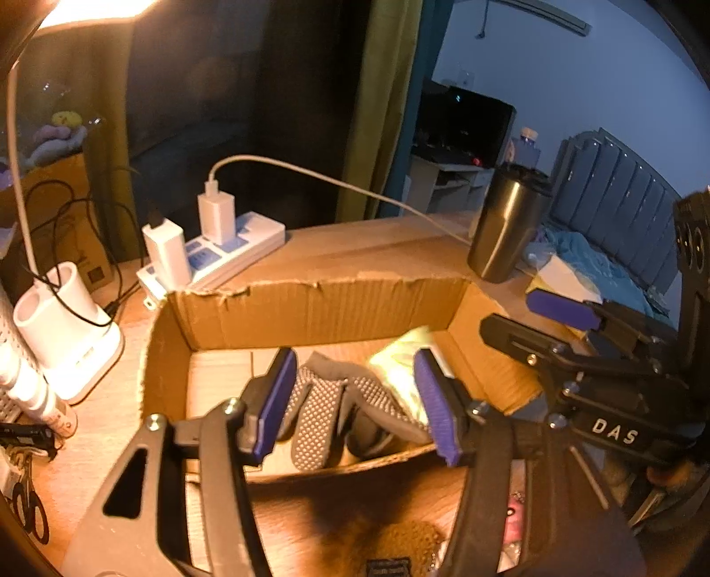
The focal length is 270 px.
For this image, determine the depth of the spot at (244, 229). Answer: Close to 0.323 m.
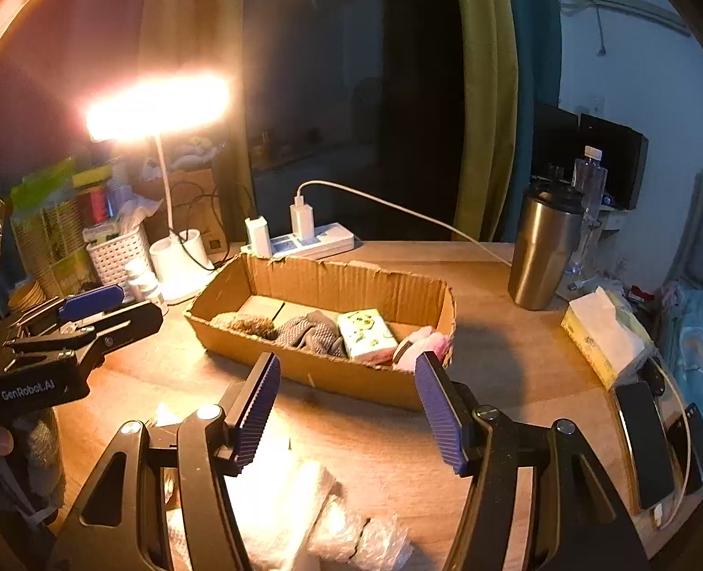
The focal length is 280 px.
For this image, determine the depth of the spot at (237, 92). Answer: Close to 0.418 m.
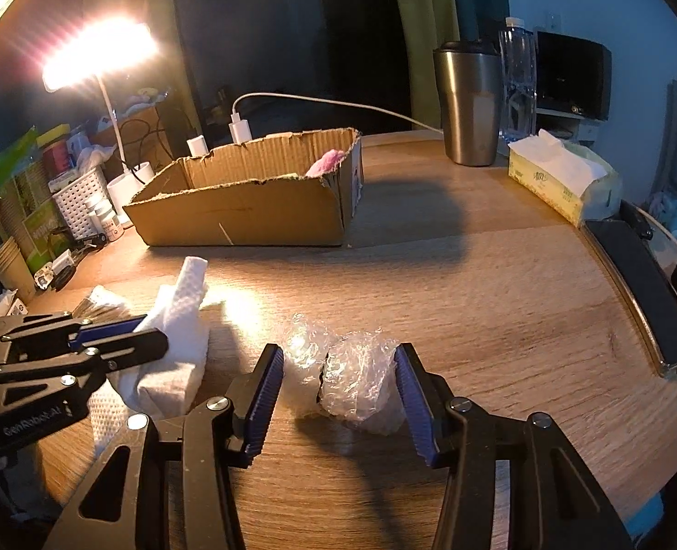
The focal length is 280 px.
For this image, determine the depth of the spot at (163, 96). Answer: Close to 0.433 m.
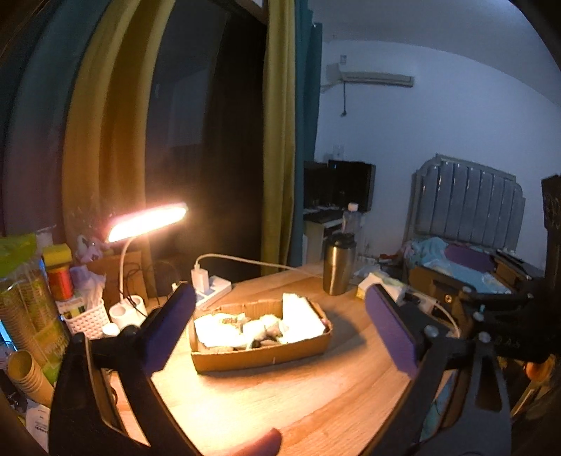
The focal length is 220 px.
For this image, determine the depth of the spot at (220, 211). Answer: Close to 1.006 m.
